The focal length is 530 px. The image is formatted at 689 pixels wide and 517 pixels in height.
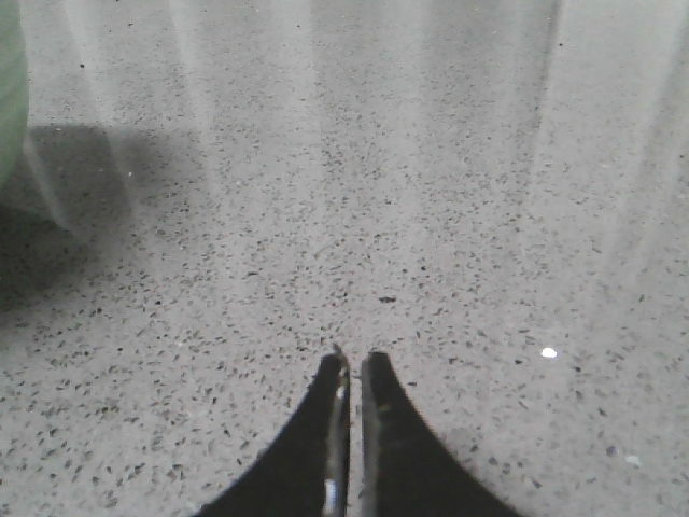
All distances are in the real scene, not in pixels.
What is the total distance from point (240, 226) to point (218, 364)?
78 millimetres

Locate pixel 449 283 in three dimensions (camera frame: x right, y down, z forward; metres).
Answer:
(0.038, 0.014, 0.198)

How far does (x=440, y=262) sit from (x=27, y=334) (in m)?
0.15

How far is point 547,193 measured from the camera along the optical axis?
245 mm

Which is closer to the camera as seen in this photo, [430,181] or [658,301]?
[658,301]

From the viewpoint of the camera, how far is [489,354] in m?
0.17

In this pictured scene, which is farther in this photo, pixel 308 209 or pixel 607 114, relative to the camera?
pixel 607 114

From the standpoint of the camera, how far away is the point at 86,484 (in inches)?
5.57

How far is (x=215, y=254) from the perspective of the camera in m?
0.22

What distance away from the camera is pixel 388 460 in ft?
0.24

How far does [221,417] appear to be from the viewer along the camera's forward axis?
0.16 m

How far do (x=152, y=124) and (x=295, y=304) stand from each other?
0.19m

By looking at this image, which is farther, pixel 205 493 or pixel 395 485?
pixel 205 493

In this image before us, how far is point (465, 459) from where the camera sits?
14.2 cm

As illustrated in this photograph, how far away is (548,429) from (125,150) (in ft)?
0.85

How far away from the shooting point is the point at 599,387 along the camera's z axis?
0.16m

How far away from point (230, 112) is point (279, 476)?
296 mm

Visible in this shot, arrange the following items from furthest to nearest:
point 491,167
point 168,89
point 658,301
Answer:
point 168,89 > point 491,167 > point 658,301

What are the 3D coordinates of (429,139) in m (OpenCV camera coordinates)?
(0.045, -0.060, 0.295)

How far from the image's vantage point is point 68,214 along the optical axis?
246 millimetres

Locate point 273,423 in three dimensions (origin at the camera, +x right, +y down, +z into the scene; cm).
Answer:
(-2.2, 5.1, 15.3)

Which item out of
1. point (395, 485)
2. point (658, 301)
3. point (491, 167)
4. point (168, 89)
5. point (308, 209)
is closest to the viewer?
point (395, 485)

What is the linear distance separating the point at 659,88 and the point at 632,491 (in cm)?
29.0
